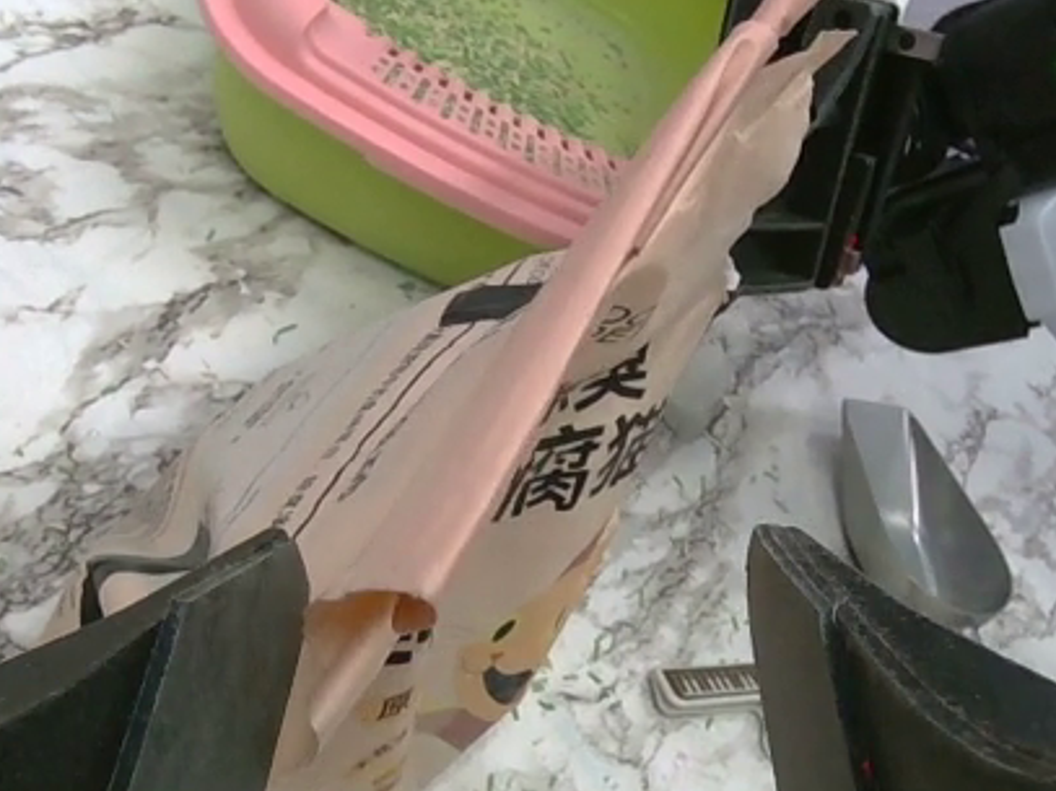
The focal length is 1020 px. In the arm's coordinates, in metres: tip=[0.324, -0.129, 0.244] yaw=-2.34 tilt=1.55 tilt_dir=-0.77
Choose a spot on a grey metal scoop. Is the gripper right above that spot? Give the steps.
Grey metal scoop: at (917, 538)
Spot straight below the gripper: (336, 751)
Offset right in the picture ≈ 0.312 m
Offset up in the picture ≈ 0.201 m
Picture right, in the arm's axes = (cos(yaw), sin(yaw)) = (cos(-2.34), sin(-2.34)) = (-0.696, -0.718)
Picture up, in the arm's axes = (-sin(yaw), cos(yaw)) = (0.718, -0.696)
Move = offset right · picture right + offset up · picture up = 0.312 · (-0.696, -0.718) + 0.201 · (0.718, -0.696) = (-0.073, -0.364) m
Target = tip + move = (0.324, -0.129) + (-0.073, -0.364) = (0.251, -0.493) m
Distance to move = √((-0.073)² + (-0.364)²) = 0.371 m
Lined up (within 0.02 m)? 0.371 ≥ 0.02, so no
